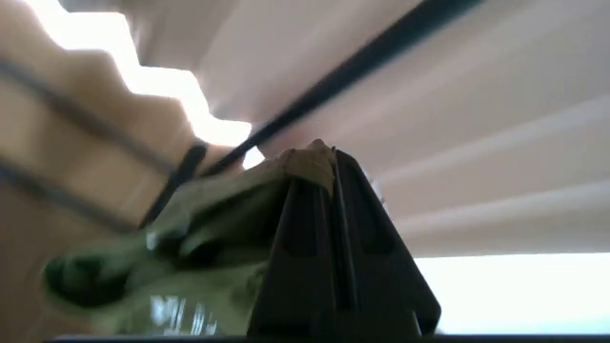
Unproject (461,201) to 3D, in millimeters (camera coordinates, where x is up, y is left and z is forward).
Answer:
(-67, -364, 721)

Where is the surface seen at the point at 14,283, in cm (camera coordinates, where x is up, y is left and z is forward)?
(-19.0, 49.9, 52.5)

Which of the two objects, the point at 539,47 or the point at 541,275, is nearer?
the point at 539,47

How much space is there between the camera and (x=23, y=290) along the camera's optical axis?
0.531m

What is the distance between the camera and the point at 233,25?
521mm

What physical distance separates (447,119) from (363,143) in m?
0.177

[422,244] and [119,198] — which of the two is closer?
[119,198]

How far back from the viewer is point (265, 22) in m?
0.496

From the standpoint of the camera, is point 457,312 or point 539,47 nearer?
point 539,47

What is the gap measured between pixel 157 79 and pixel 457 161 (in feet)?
2.246

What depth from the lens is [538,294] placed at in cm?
69.1

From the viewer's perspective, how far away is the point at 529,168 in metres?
0.588

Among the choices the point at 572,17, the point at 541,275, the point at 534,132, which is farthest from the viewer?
the point at 541,275

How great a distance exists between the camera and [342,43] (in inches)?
18.93

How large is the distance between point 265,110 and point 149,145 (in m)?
0.271

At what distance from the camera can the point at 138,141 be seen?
26.60 inches

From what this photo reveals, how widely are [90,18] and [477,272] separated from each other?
109.0cm

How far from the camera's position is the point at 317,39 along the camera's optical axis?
1.603 ft

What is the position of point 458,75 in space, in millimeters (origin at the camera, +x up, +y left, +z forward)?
(152, -241, 485)

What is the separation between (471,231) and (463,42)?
0.508m

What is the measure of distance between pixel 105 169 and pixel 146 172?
78 mm

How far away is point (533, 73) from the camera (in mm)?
447

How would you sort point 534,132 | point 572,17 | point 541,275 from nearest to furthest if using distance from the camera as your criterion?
1. point 572,17
2. point 534,132
3. point 541,275
